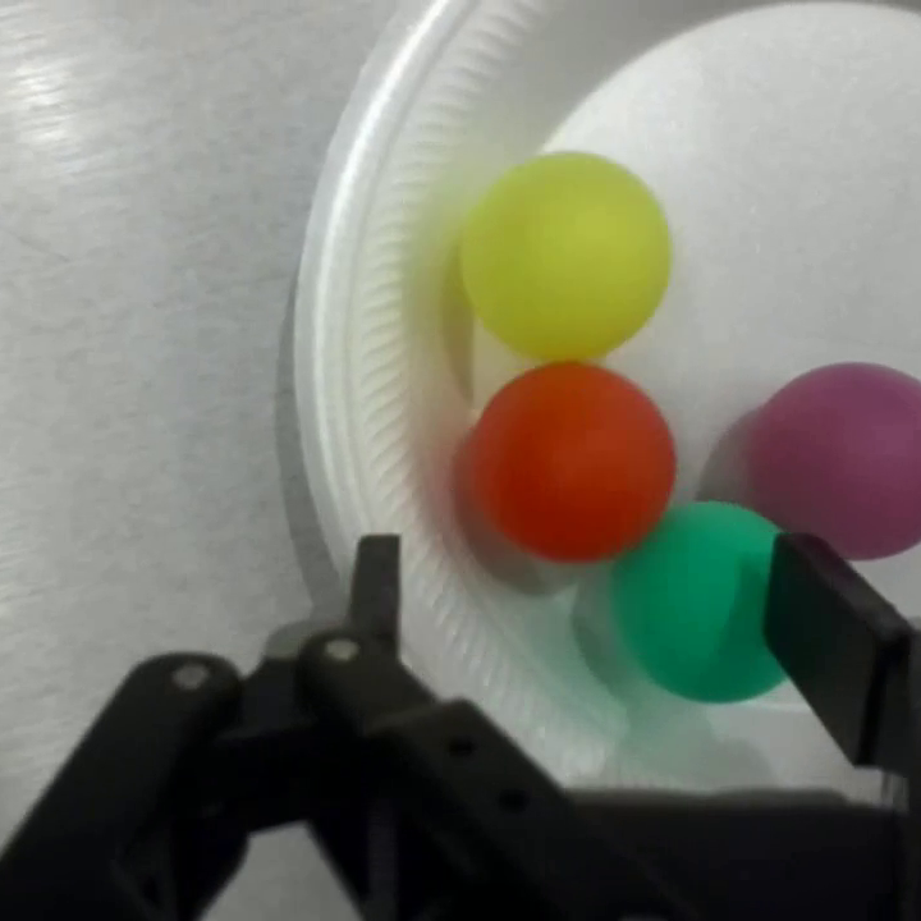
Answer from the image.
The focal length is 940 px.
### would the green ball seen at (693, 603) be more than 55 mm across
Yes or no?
no

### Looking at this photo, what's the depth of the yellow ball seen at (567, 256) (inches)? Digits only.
6.5

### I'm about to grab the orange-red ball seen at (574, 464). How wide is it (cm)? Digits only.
3.8

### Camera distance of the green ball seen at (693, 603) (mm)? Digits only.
167

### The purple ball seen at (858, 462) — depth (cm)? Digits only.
16.6

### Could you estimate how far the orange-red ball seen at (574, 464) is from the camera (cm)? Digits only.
16.5

